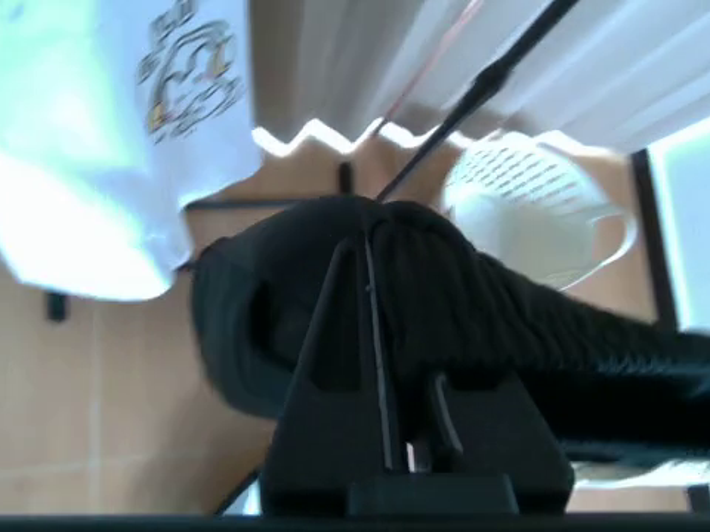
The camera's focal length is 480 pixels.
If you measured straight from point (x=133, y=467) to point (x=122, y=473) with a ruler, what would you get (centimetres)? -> Close to 2.8 centimetres.
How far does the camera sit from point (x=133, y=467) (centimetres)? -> 113.9 centimetres from the camera.
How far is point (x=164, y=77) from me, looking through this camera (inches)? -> The camera is 20.8 inches from point (x=164, y=77).
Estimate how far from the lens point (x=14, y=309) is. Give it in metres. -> Around 1.134 metres.
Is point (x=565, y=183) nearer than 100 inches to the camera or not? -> yes
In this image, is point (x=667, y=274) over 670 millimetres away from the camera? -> yes
